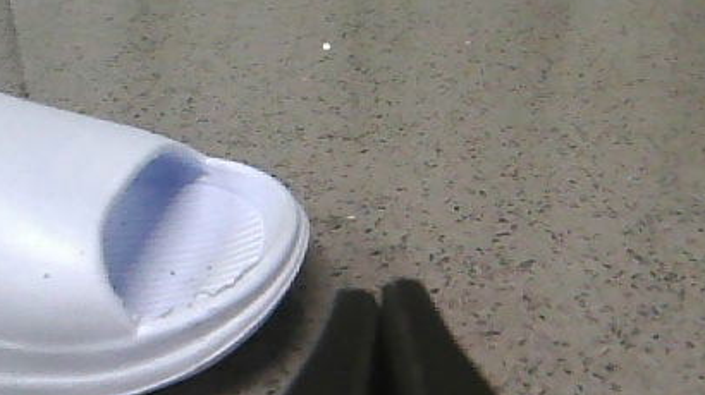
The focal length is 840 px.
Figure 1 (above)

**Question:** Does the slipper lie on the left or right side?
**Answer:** Left

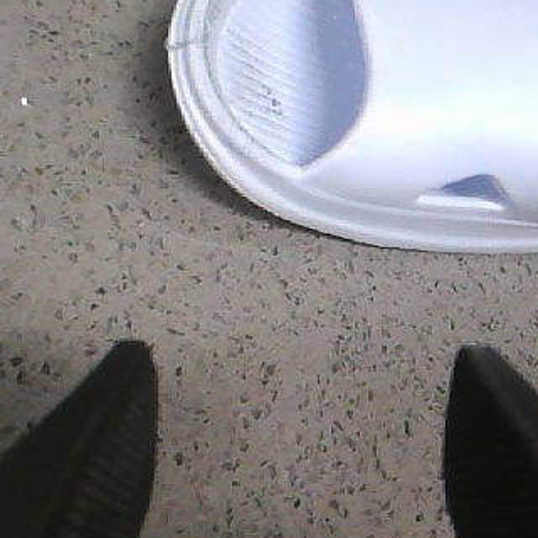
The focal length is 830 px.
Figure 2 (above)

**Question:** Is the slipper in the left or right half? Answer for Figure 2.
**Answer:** Right

